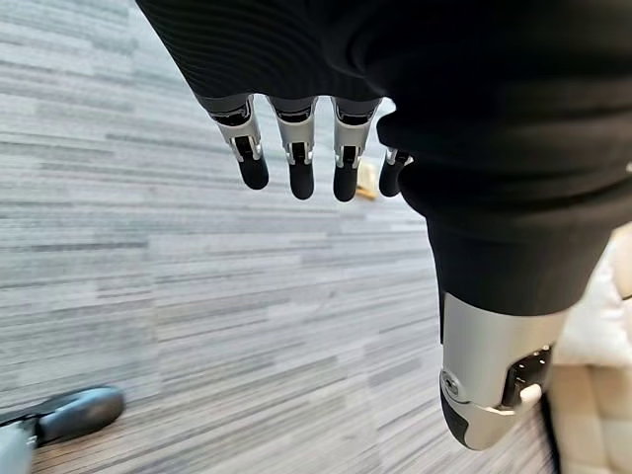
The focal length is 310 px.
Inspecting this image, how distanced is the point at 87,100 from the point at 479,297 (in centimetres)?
73.0

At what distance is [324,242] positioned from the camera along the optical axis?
2.556 ft

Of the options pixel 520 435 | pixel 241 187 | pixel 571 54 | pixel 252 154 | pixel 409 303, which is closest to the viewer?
pixel 571 54

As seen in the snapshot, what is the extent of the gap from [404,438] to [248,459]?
1.385ft

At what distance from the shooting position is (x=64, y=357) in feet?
1.529

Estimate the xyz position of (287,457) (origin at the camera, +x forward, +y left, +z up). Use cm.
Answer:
(62.3, 7.1, -41.1)

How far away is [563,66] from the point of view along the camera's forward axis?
38 mm

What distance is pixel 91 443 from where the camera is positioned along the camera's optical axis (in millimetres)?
462

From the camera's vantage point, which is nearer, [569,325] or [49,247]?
[49,247]

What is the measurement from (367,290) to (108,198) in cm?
60.4

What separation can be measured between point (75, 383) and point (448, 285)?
0.602 m

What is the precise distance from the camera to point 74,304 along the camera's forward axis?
19.09 inches

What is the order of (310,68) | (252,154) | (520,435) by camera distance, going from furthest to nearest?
(520,435)
(252,154)
(310,68)

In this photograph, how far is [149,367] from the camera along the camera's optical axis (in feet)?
1.714

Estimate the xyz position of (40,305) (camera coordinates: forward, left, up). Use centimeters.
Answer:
(46.3, 42.4, -7.8)

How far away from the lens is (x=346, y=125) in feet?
0.460

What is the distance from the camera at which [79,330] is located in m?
0.482

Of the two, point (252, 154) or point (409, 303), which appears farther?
point (409, 303)

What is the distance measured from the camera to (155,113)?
61.1 cm

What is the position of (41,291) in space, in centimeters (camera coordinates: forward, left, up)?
(46.7, 42.6, -5.8)

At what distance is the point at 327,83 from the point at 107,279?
1.872 feet

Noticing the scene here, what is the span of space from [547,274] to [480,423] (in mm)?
41

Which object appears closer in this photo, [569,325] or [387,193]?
[387,193]
